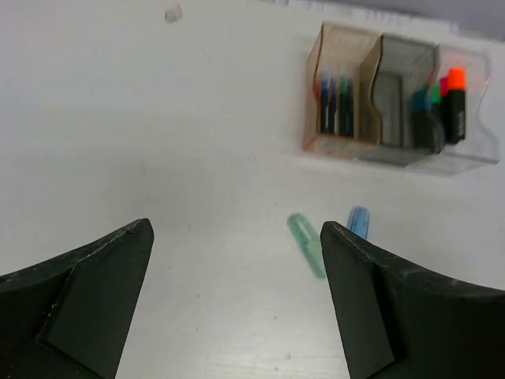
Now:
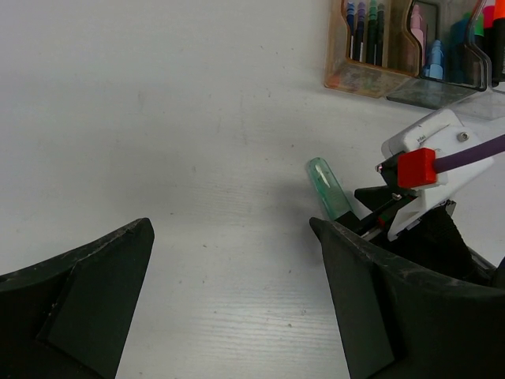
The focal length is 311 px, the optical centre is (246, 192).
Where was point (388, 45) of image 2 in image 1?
[358, 113]
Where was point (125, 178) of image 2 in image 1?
hidden
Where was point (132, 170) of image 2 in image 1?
hidden
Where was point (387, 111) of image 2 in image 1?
[360, 170]
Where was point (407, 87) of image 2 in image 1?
[373, 151]
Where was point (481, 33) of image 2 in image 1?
[438, 101]
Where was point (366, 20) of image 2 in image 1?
[338, 93]
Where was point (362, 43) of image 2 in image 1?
[336, 113]
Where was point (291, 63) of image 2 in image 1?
[274, 131]
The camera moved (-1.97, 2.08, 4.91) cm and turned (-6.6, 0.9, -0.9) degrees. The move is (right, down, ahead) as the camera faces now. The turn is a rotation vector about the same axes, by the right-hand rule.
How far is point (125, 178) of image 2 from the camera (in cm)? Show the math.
Same point in image 1: hidden, so can't triangulate
Depth by eye ≈ 31.6 cm
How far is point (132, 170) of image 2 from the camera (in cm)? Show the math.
Same point in image 1: hidden, so can't triangulate
Depth by eye ≈ 31.8 cm
